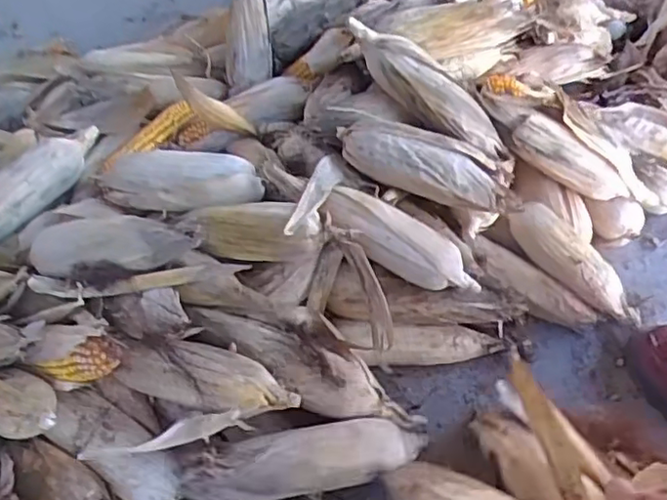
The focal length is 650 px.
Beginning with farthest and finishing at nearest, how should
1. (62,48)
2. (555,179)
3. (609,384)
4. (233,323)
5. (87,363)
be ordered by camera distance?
(62,48), (555,179), (609,384), (233,323), (87,363)

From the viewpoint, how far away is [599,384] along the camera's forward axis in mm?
728

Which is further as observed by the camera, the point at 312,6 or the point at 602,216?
the point at 312,6

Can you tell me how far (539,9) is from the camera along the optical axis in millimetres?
942

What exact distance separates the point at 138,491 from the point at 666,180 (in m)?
0.718

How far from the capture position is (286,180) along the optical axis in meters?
0.698

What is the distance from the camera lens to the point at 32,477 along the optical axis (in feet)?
1.939

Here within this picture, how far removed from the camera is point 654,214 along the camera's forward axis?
33.01 inches

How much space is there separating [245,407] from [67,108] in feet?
1.693

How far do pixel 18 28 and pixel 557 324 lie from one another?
44.85 inches

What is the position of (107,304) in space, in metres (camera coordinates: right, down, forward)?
(-0.219, 0.053, 0.632)

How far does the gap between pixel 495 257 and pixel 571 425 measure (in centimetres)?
21.2

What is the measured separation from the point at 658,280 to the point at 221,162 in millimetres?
551

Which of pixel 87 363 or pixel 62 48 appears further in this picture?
pixel 62 48

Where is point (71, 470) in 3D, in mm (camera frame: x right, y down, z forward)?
(-239, 201, 594)

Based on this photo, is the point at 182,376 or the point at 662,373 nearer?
the point at 182,376

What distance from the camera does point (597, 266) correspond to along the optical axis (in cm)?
74.3

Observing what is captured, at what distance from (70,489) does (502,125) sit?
0.605m

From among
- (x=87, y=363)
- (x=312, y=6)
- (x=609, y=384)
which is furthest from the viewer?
(x=312, y=6)

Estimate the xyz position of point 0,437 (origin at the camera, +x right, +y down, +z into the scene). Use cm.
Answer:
(-30.5, 17.2, 59.6)

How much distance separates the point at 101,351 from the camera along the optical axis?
595mm

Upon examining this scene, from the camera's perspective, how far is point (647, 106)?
3.095 ft

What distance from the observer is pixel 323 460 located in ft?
2.026
